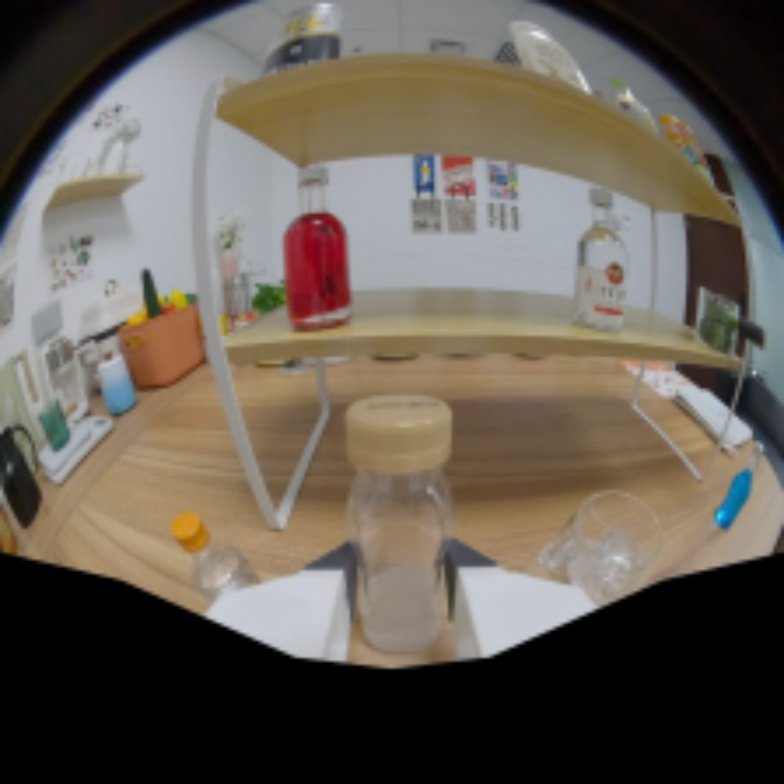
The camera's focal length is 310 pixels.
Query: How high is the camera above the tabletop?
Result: 20.2 cm
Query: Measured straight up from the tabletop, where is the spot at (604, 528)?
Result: 5.2 cm
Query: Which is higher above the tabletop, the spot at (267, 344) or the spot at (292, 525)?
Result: the spot at (267, 344)
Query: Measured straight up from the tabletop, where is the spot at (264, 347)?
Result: 15.8 cm
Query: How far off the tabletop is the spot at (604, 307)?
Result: 17.8 cm
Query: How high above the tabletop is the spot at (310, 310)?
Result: 17.3 cm
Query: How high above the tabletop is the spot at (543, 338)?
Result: 16.0 cm
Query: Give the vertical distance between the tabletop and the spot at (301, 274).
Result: 19.4 cm
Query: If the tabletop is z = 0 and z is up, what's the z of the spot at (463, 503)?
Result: 0.0 cm
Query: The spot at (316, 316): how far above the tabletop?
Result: 16.9 cm
